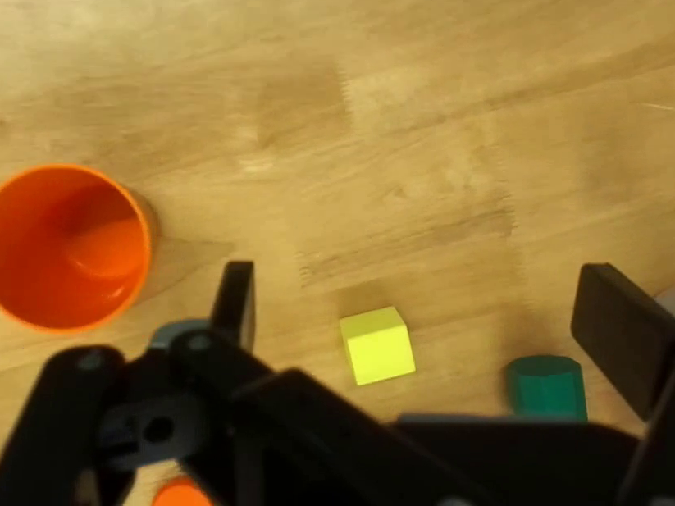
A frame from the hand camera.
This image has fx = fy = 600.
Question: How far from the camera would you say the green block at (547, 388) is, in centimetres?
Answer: 33.2 cm

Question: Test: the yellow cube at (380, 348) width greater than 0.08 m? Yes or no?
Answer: no

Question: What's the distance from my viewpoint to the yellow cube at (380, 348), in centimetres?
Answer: 33.2 cm

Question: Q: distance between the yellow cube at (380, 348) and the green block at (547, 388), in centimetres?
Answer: 9.4 cm

